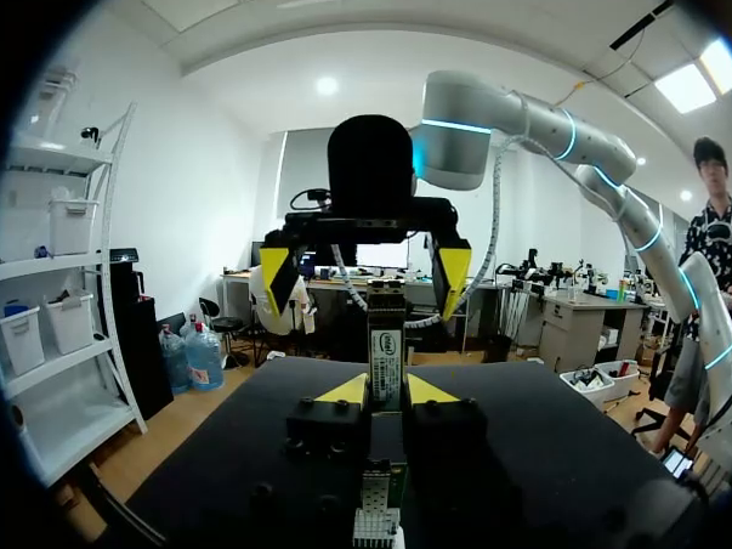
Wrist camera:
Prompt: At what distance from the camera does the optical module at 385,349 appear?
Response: 10.5 cm

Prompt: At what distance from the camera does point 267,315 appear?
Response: 192.9 cm

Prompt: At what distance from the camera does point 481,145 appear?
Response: 27.5 cm

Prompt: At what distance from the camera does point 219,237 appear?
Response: 243.1 cm

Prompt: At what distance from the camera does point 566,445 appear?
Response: 22.3 cm

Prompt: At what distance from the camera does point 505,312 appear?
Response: 239.5 cm

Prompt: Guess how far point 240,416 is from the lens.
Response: 33.0 cm

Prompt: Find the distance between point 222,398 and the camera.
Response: 142.1 cm

